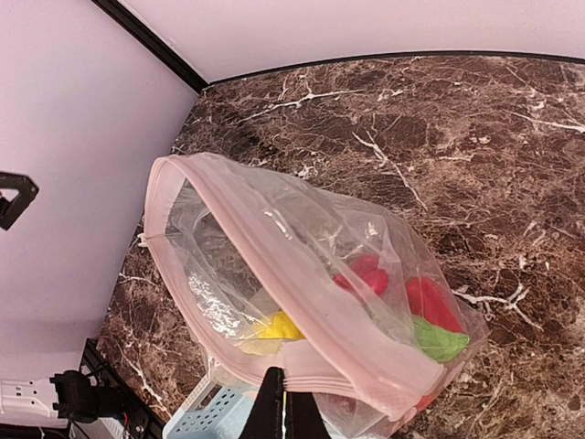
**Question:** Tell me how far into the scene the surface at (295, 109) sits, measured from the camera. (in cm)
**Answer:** about 53.5 cm

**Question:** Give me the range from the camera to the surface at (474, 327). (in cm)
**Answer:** about 27.5 cm

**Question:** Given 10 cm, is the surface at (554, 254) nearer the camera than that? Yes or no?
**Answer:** no

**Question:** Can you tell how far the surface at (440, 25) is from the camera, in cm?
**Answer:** about 39.2 cm

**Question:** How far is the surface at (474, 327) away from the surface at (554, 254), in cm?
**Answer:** about 12.2 cm

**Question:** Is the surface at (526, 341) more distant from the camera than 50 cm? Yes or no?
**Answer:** no

